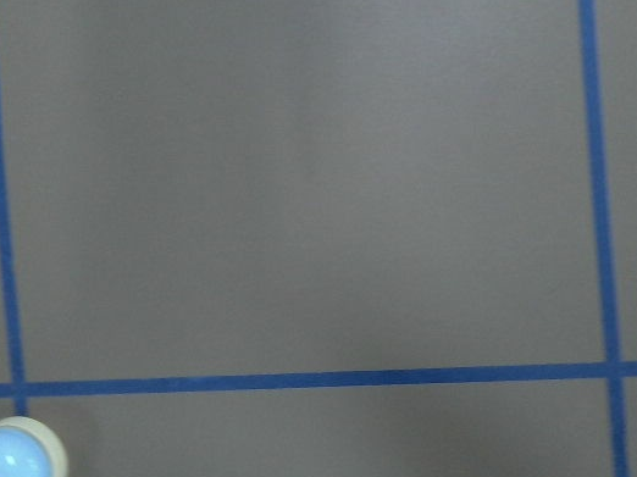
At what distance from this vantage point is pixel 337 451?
377 millimetres

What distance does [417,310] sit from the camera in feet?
1.211

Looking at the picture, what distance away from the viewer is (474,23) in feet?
1.177

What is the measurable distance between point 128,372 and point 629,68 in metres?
0.383

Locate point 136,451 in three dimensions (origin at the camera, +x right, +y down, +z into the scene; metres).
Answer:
(-0.123, 0.144, 0.386)

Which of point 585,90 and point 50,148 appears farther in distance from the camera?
point 50,148

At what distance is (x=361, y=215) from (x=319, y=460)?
16.5cm

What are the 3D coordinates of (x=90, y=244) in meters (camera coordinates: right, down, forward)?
(-0.154, 0.004, 0.383)

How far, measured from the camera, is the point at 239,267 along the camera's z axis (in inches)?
14.82

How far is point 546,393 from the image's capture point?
0.365 m

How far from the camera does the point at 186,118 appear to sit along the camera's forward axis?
1.231ft

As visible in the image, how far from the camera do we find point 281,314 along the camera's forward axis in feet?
1.233

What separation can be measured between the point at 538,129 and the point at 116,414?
1.107ft

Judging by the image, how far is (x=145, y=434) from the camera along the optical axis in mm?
385

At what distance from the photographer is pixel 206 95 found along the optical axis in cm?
37.4

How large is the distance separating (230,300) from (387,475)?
6.09 inches

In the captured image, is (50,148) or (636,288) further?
(50,148)

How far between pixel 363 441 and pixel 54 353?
0.217 metres

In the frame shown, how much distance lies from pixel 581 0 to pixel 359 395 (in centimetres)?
29.3

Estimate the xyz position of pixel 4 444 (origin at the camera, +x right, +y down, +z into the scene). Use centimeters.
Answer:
(-20.1, 13.2, 36.6)
